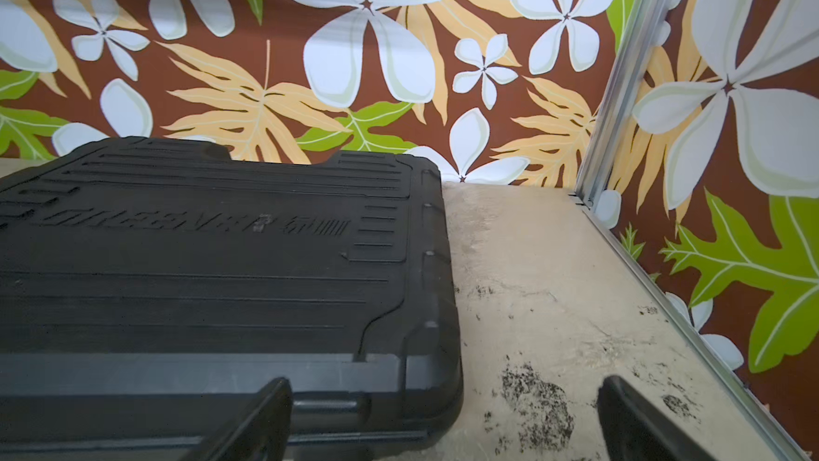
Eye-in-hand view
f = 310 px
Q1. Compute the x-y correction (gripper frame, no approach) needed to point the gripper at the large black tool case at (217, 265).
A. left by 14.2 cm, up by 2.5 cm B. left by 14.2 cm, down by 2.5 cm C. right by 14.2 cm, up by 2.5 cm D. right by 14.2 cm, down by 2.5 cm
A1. B

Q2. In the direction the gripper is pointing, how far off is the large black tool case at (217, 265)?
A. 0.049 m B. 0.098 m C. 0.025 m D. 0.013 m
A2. B

